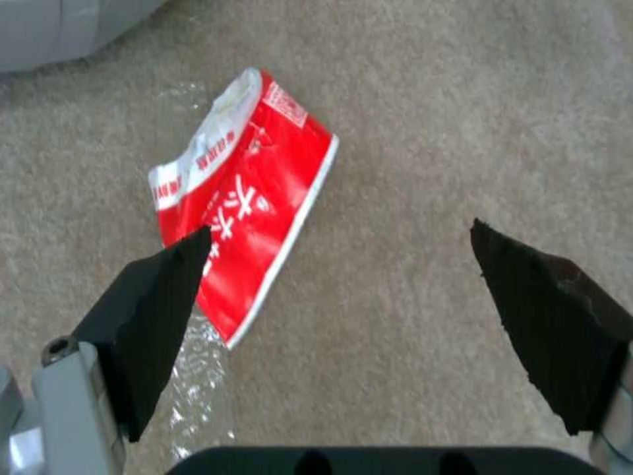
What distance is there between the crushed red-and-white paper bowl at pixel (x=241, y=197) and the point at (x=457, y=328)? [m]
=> 0.202m
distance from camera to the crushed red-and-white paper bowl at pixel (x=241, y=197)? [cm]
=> 24.7cm
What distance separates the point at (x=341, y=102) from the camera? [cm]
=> 31.5cm
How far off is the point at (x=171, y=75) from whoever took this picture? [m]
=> 0.281m
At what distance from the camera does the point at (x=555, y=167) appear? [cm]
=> 35.0cm
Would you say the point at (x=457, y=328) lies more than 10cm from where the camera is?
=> yes
